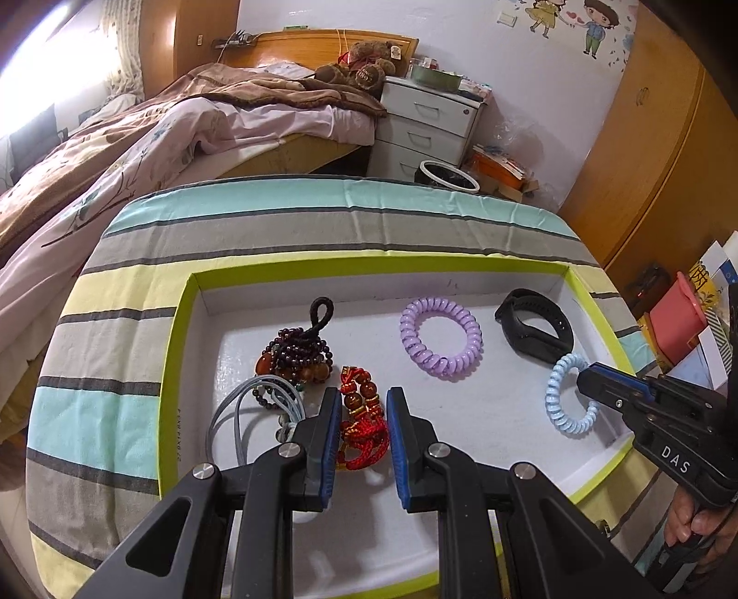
Estimate the true distance between the spot at pixel (557, 384) and the spot at pixel (579, 218).
a) 71.0 centimeters
b) 128.5 centimeters
c) 39.2 centimeters
d) 21.7 centimeters
b
what is distance between the spot at pixel (416, 99) and the spot at pixel (516, 157)
a) 47.8 centimeters
b) 68.7 centimeters
b
How far from the camera would you say the spot at pixel (478, 156) is?
a) 34.4 centimeters
b) 74.4 centimeters
c) 50.6 centimeters
d) 109.6 centimeters
d
If you measured from the camera, would the spot at pixel (557, 384) or the spot at pixel (514, 170) be closer?
a) the spot at pixel (514, 170)
b) the spot at pixel (557, 384)
b
Find the distance between the spot at pixel (416, 99) and the camera.
a) 46.8 centimeters
b) 84.3 centimeters
c) 26.0 centimeters
b
Who's closer to the camera, the spot at pixel (288, 485) or the spot at pixel (579, 218)?
a) the spot at pixel (288, 485)
b) the spot at pixel (579, 218)
a
